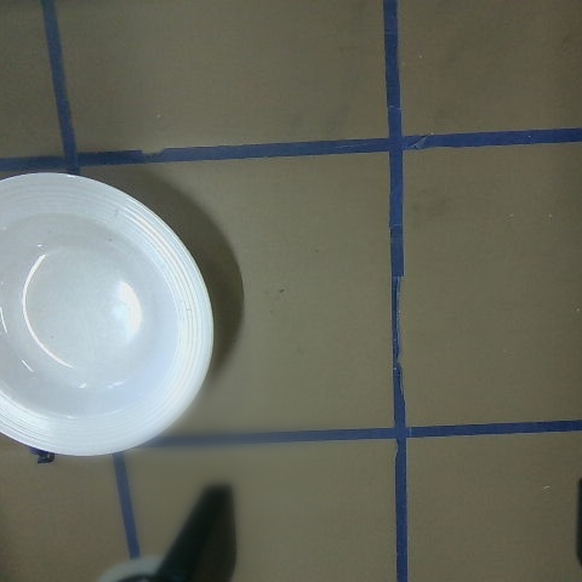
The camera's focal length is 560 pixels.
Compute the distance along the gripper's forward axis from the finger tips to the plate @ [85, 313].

0.289 metres

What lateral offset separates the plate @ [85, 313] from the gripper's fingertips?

0.231 metres left

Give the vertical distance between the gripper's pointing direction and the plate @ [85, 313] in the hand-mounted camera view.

0.008 metres up

